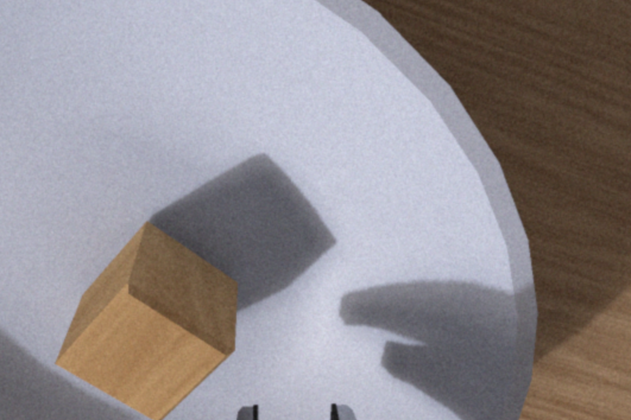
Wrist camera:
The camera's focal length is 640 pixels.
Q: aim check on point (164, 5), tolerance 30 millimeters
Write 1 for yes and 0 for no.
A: 0
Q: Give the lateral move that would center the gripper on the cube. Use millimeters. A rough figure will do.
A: 25 left
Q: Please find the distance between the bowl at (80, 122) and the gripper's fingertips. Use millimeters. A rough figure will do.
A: 68
